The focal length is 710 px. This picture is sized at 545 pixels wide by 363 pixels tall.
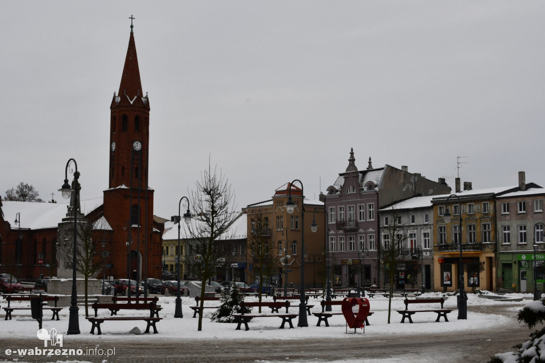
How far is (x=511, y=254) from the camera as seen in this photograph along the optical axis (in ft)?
209

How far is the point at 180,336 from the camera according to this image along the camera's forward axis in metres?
21.5

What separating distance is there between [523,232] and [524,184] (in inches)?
193

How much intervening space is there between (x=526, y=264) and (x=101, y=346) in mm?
51910

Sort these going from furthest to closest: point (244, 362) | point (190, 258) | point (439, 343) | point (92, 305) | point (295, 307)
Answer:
point (190, 258) > point (295, 307) > point (92, 305) > point (439, 343) > point (244, 362)

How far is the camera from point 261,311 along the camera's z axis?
34875 millimetres

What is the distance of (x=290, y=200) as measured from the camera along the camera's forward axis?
29.2 metres

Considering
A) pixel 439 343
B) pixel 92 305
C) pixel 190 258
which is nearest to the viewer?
pixel 439 343

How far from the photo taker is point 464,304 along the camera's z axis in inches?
1136

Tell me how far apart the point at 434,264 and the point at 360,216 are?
11.5 meters

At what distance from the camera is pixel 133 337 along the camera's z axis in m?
21.0

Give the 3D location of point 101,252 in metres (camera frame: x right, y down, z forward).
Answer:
(-17.51, 7.29, 73.19)

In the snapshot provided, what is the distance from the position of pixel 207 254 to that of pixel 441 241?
162ft

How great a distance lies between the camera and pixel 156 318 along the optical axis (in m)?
21.7

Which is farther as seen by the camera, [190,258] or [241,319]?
[190,258]

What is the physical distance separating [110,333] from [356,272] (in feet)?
189

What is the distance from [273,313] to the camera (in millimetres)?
30188

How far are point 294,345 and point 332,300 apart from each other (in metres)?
24.7

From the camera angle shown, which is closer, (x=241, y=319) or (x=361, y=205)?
(x=241, y=319)

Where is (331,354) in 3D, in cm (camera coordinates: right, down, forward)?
(139, 407, 1681)

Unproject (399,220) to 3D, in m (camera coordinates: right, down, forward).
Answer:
(13.17, 3.99, 73.69)

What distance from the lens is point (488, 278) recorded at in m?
65.5

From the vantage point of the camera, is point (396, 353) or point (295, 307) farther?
point (295, 307)
